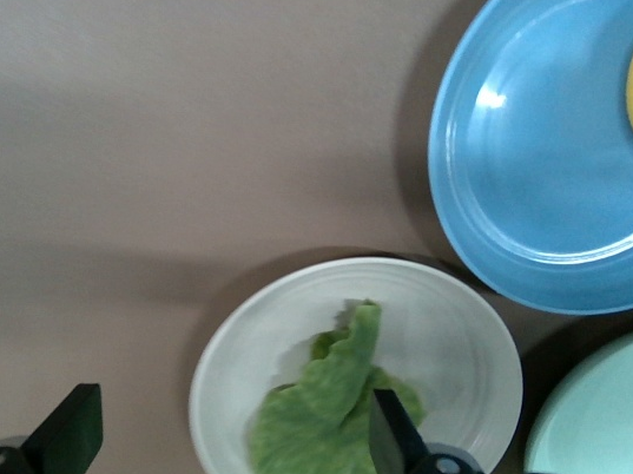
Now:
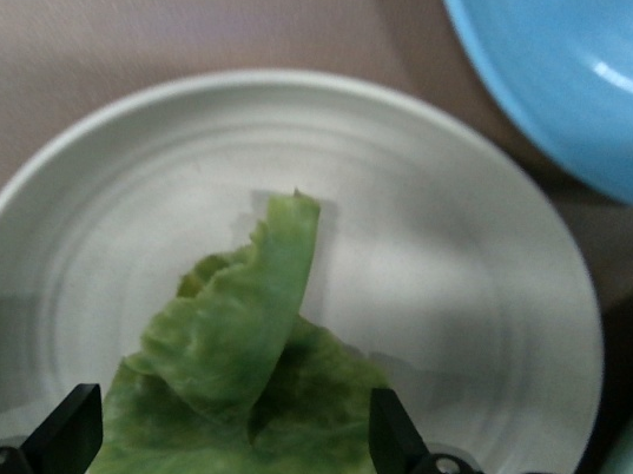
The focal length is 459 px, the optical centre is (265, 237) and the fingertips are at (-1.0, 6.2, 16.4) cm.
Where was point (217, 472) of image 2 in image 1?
[319, 452]
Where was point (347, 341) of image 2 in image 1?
[393, 371]
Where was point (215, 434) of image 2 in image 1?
[323, 429]
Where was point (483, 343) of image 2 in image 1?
[465, 370]
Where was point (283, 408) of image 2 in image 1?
[360, 412]
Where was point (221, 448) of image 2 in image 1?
[324, 437]
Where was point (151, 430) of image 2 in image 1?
[287, 430]
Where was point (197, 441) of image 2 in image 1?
[312, 434]
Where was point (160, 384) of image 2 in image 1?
[298, 403]
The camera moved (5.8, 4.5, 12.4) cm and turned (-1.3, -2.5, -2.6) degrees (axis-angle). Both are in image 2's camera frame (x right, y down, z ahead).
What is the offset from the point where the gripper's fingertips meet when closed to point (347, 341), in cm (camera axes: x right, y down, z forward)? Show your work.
Same point in image 1: (393, 371)
Lens distortion: small
Without the rotation = (393, 371) rotated by (1.3, 2.5, 2.6) degrees = (408, 368)
Disparity in x = 408 - 347 = 61 px
Pixels from centre = 408 - 265 = 143 px
Depth = (focal length * move right - pixels from centre * move ahead) / disparity = (459 * 5.8 - 143 * 12.4) / 61 = (2662.2 - 1773.2) / 61 = 889 / 61 = 14.6 cm
Right of the camera = (x - centre x) * depth / focal length = (347 - 265) * 14.6 / 459 = 2.6 cm
Down from the camera = (y - centre y) * depth / focal length = (341 - 237) * 14.6 / 459 = 3.3 cm
From the fingertips = (right, down, depth) - fingertips = (2.6, 3.3, 14.6) - (-1.0, 6.2, 16.4) = (3.6, -2.9, -1.8) cm
Between the fingers? no
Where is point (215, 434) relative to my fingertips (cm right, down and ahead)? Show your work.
Same point in image 1: (323, 429)
Lens distortion: small
Without the rotation = (323, 429) rotated by (1.3, 2.5, 2.6) degrees = (334, 421)
Disparity in x = 334 - 215 = 119 px
Pixels from centre = 334 - 265 = 69 px
Depth = (focal length * move right - pixels from centre * move ahead) / disparity = (459 * 5.8 - 69 * 12.4) / 119 = (2662.2 - 855.6) / 119 = 1806.6 / 119 = 15.2 cm
Right of the camera = (x - centre x) * depth / focal length = (215 - 265) * 15.2 / 459 = -1.7 cm
Down from the camera = (y - centre y) * depth / focal length = (434 - 237) * 15.2 / 459 = 6.5 cm
From the fingertips = (right, down, depth) - fingertips = (-1.7, 6.5, 15.2) - (-1.0, 6.2, 16.4) = (-0.7, 0.3, -1.2) cm
Between the fingers? yes
